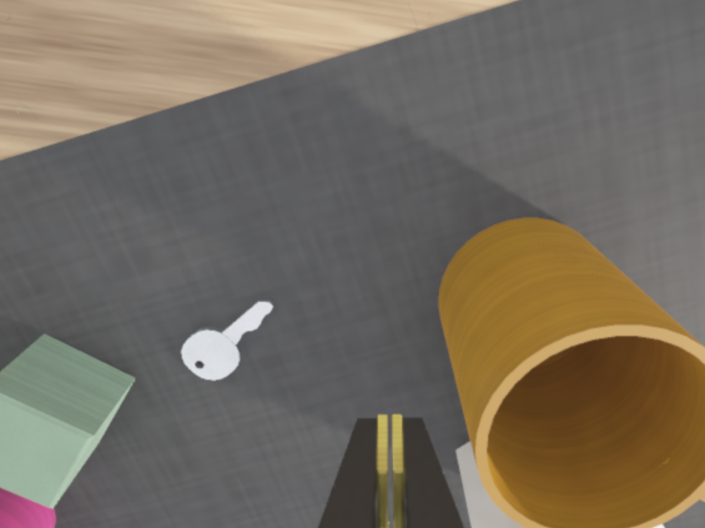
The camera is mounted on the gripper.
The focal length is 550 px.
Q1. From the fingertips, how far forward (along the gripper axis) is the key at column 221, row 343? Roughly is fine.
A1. ~12 cm.

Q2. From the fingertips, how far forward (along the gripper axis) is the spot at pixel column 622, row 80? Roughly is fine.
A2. ~12 cm.

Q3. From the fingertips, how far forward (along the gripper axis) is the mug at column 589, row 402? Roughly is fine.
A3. ~9 cm.

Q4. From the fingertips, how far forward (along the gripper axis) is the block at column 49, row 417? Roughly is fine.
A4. ~8 cm.

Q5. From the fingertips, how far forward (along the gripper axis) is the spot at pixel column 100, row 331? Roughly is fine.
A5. ~12 cm.

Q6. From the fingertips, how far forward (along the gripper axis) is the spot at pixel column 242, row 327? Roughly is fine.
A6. ~12 cm.

